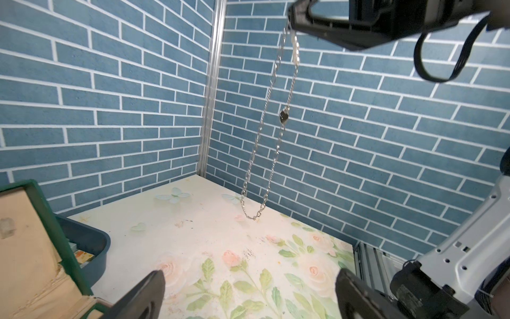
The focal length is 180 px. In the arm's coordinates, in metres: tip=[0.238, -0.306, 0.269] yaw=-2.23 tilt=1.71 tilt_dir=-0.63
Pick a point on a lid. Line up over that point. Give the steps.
Lid: pixel (41, 277)
Going straight down, the gripper lands: below the image
Offset right in the image ≈ -0.228 m
Offset up in the image ≈ 0.092 m
Image right, in the arm's axes = (cos(yaw), sin(yaw)) = (cos(-2.23), sin(-2.23)) = (-0.612, -0.790)
Image up, in the arm's axes = (-sin(yaw), cos(yaw)) = (0.790, -0.612)
Move = offset right · image right + offset up · image up = -0.228 · (-0.612, -0.790) + 0.092 · (0.790, -0.612) = (0.212, 0.124) m
Target = tip + move = (0.238, -0.306) + (0.212, 0.124) = (0.450, -0.182) m
Length of the move = √(0.212² + 0.124²) = 0.246 m
Lined up before the move (within 0.02 m)? 0.246 ≥ 0.02, so no
